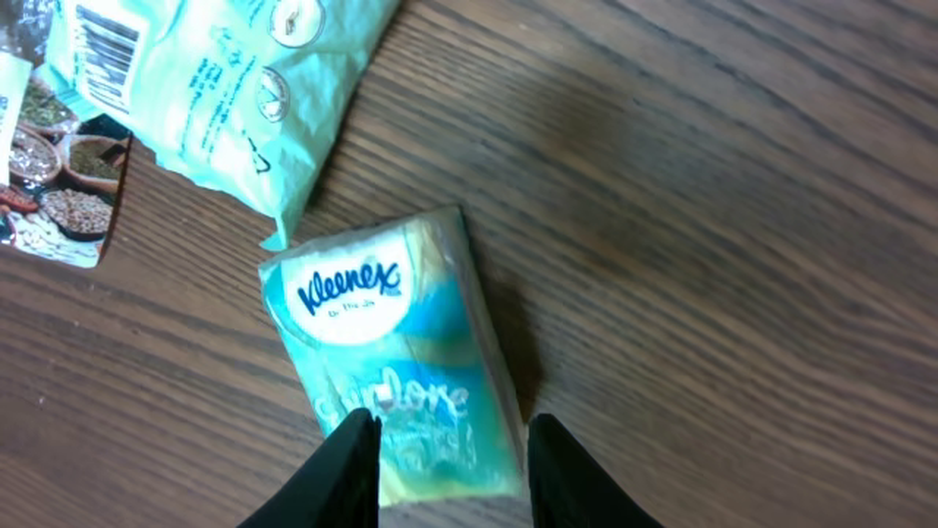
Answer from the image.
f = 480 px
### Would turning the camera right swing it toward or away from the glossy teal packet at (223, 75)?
away from

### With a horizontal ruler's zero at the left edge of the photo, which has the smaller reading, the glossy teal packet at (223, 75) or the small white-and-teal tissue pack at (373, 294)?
the glossy teal packet

